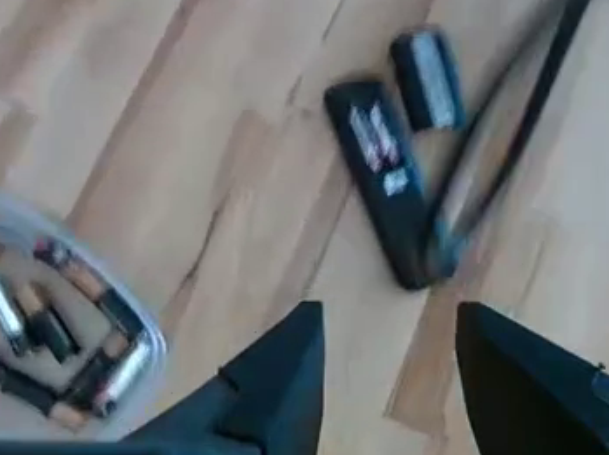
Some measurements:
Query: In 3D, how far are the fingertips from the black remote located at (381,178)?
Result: 24.0 cm.
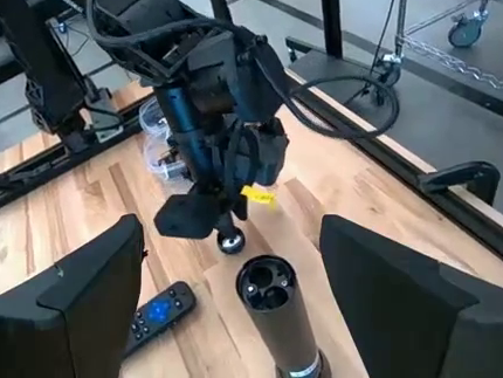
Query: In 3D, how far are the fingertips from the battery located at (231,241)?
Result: 36.9 cm.
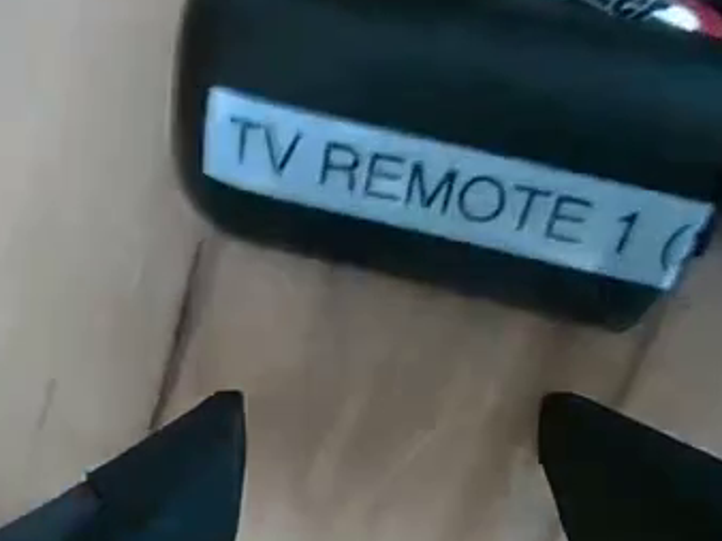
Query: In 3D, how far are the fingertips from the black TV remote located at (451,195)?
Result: 4.3 cm.
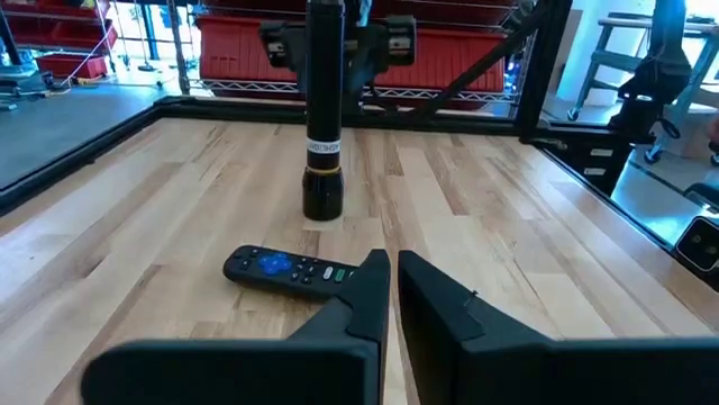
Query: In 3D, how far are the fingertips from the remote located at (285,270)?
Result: 23.5 cm.
